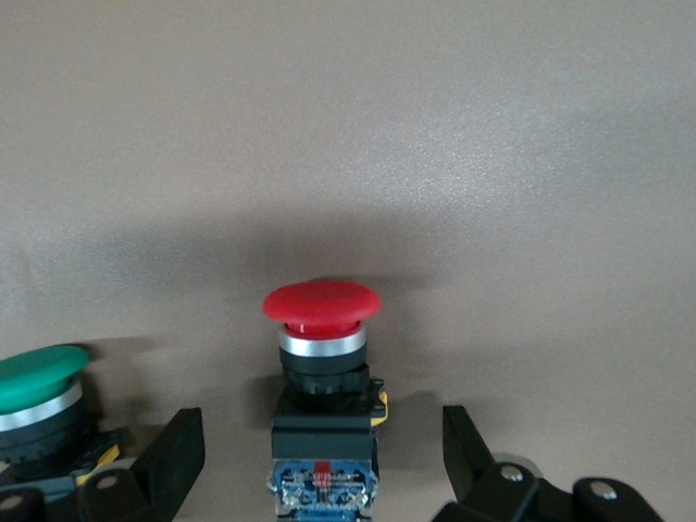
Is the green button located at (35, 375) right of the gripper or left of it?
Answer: left
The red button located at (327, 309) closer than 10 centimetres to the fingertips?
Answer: Yes
